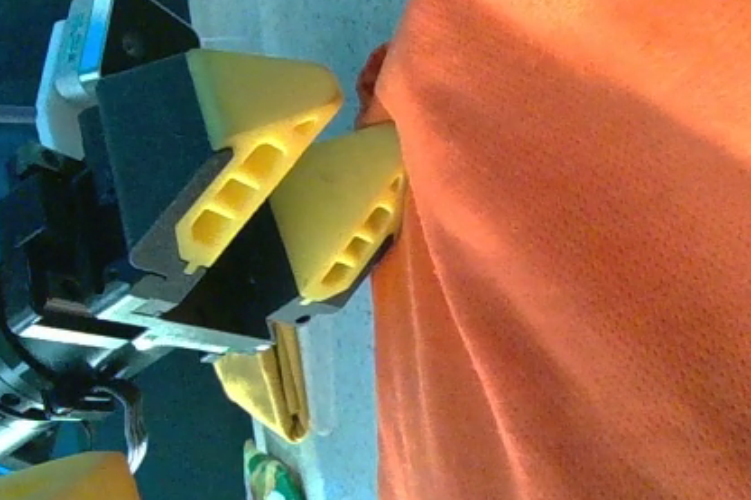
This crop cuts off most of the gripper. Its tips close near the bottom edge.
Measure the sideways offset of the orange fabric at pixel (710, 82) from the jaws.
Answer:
3.4 cm to the right
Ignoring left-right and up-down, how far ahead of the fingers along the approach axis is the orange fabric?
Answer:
about 3.5 cm
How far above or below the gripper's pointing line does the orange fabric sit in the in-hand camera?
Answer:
4.5 cm up
